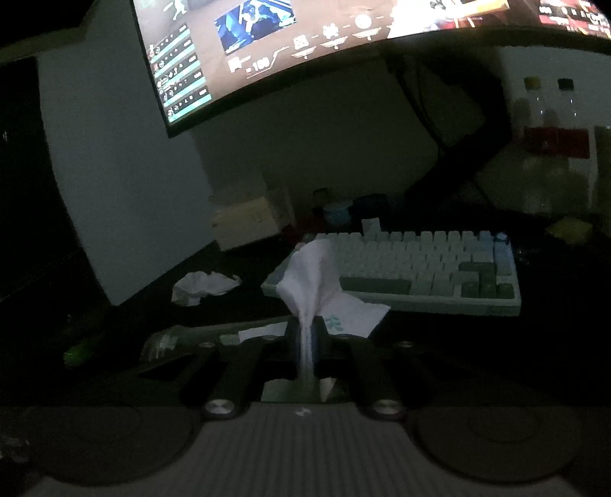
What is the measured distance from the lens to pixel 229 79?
292mm

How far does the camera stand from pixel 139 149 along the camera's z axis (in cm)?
87.3

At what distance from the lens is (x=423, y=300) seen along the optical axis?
0.863 feet

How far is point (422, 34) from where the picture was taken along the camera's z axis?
18.3cm

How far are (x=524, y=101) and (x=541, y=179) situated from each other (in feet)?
0.46

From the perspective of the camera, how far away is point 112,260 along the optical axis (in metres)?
1.02

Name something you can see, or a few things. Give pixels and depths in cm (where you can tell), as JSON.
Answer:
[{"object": "pale mechanical keyboard", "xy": [420, 267], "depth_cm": 30.0}, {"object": "white tissue", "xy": [311, 275]}]

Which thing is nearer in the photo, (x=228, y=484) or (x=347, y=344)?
(x=228, y=484)

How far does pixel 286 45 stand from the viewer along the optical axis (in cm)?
24.3

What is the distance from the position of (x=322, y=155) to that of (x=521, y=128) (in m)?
0.40

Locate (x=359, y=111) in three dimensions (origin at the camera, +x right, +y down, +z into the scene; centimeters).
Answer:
(10.9, -26.7, 48.2)

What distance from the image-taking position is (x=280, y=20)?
0.750 ft

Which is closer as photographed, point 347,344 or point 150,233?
point 347,344

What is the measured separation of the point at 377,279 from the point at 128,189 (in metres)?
1.10

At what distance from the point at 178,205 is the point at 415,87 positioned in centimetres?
78.3

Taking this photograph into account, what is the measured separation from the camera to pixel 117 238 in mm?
1051

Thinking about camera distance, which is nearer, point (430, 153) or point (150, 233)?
point (430, 153)

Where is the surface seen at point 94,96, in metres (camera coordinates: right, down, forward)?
(-0.880, -0.666, 0.833)
